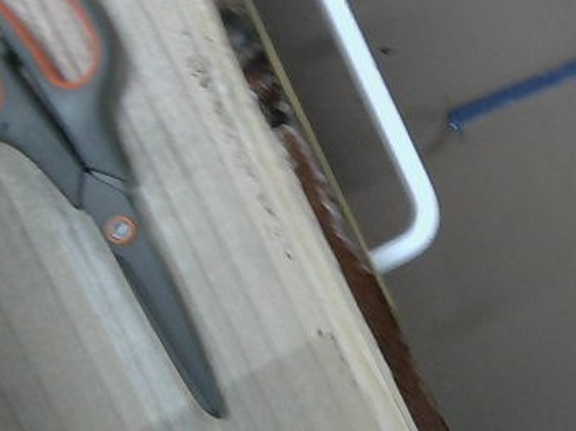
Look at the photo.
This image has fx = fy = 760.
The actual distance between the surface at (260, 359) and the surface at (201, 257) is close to 0.046 meters.
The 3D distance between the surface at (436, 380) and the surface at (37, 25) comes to 0.270 meters.
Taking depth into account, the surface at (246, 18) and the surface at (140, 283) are 0.110 meters apart.
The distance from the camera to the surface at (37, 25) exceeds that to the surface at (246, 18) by 0.059 meters.
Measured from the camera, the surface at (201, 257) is 0.298 meters away.
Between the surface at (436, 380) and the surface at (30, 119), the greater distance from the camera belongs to the surface at (436, 380).
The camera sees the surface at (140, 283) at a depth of 0.293 meters.
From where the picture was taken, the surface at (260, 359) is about 0.297 meters away.
